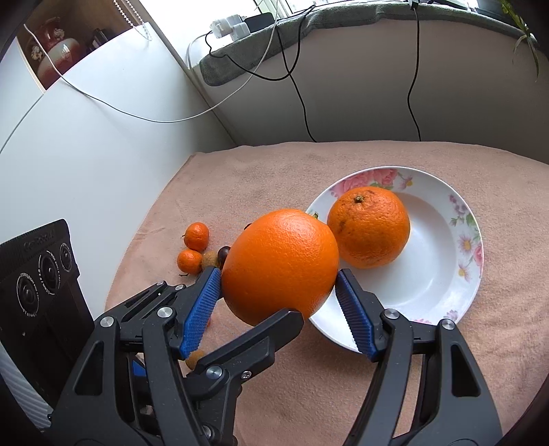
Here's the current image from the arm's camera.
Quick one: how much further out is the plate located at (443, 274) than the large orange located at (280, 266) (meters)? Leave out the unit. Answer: 0.039
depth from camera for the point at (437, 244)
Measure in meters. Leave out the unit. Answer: 0.153
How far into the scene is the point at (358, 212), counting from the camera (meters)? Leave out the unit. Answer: 0.152
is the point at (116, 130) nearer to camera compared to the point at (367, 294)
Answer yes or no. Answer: No.
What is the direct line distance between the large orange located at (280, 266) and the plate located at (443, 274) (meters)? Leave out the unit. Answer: 0.150
